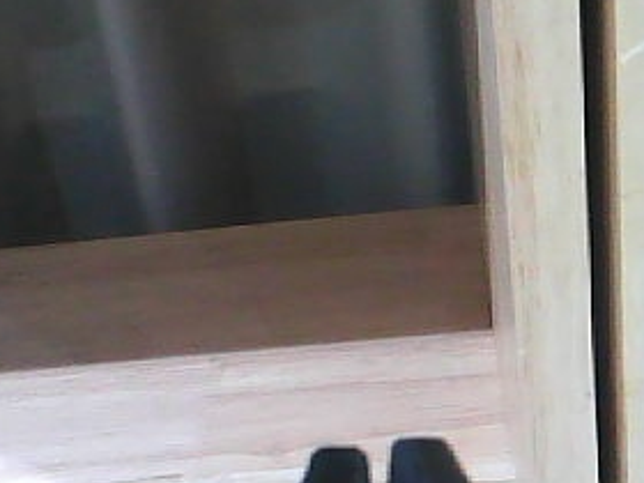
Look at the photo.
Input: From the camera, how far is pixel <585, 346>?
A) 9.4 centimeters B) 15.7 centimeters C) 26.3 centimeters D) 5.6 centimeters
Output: C
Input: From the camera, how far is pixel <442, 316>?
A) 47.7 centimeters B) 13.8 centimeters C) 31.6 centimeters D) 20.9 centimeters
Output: A
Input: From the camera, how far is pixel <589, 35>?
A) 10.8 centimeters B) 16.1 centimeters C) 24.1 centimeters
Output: C
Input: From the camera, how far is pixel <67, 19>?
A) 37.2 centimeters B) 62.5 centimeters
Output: B
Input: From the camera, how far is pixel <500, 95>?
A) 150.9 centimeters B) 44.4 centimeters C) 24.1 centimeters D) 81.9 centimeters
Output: C
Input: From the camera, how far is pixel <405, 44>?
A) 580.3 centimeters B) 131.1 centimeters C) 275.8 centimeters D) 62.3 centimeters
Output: D
